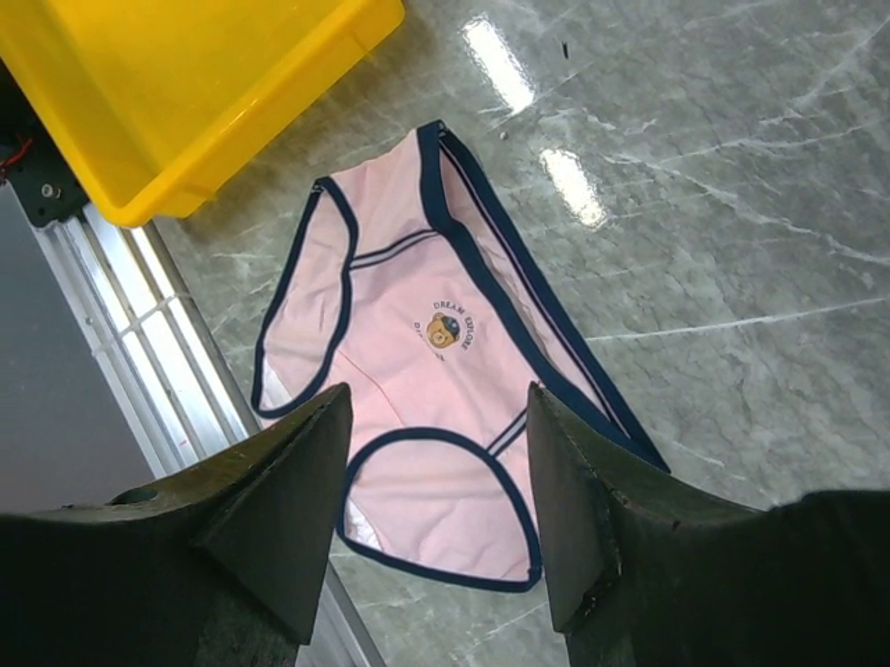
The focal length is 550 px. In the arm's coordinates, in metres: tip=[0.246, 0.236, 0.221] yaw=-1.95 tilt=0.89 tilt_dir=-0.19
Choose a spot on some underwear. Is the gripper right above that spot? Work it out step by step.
Underwear: at (419, 349)
Where the gripper would land: (524, 358)
Offset right in the picture ≈ -0.070 m
Offset up in the picture ≈ 0.005 m
Picture right, in the arm's axes = (cos(yaw), sin(yaw)) = (cos(-1.95), sin(-1.95)) = (-0.370, -0.929)
Picture up, in the arm's axes = (-sin(yaw), cos(yaw)) = (0.929, -0.370)
Move = offset right × picture right + offset up × picture up = -0.070 × (-0.370, -0.929) + 0.005 × (0.929, -0.370) = (0.031, 0.063) m
New position = tip + move = (0.246, 0.236) + (0.031, 0.063) = (0.277, 0.299) m
Distance to move = √(0.031² + 0.063²) = 0.070 m
Lined up (within 0.02 m)? 0.070 ≥ 0.02, so no
